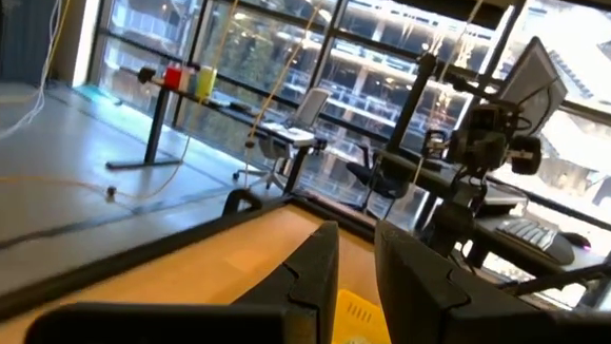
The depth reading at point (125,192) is 244 cm.
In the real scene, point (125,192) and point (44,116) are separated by 160 cm, point to point.
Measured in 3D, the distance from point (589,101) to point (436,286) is 378 cm.
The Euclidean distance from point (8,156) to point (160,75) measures 115 cm.
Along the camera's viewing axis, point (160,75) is 253 cm out.
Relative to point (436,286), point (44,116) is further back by 320 cm.
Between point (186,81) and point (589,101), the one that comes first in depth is point (186,81).
